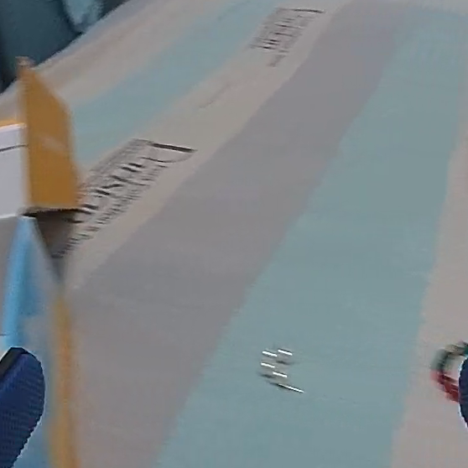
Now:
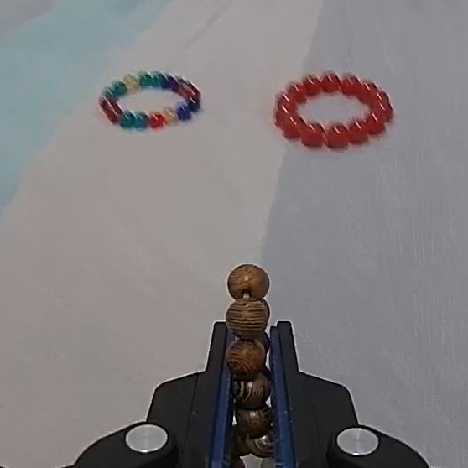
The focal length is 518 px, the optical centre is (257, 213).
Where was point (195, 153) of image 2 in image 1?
out of view
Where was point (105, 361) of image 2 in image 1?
out of view
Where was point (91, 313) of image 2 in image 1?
out of view
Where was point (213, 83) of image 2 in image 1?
out of view
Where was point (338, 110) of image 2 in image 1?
out of view
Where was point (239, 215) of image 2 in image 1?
out of view
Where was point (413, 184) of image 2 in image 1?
out of view
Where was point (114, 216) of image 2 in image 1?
out of view
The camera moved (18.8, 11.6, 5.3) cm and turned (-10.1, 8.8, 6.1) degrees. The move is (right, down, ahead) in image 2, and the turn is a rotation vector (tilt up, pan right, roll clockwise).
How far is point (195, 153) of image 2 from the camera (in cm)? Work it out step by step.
Match in image 1: out of view, so can't triangulate
Estimated depth ≈ 29.7 cm
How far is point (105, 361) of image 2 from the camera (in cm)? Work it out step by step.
Match in image 1: out of view, so can't triangulate
Estimated depth ≈ 20.8 cm
